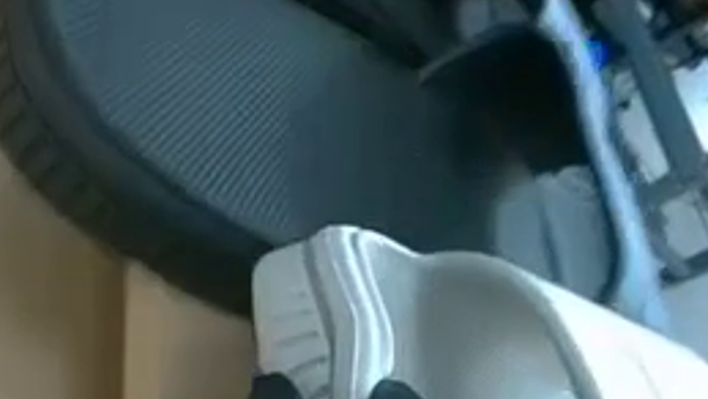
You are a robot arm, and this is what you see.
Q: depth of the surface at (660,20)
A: 377.9 cm
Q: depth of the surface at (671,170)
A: 329.0 cm
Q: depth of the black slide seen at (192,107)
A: 18.5 cm
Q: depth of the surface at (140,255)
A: 17.8 cm
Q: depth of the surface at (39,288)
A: 21.9 cm
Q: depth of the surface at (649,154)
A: 359.1 cm
